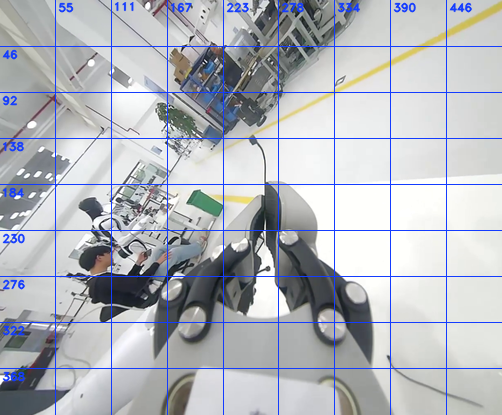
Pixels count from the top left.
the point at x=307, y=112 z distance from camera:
223 cm
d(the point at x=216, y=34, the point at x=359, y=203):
562 cm
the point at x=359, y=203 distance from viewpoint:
43 cm
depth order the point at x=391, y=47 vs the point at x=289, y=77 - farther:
the point at x=289, y=77
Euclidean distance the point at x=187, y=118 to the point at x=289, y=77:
290 cm
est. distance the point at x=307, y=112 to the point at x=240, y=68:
254 cm
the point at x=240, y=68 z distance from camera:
376 cm
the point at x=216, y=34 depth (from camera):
410 cm
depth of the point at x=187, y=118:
489 cm
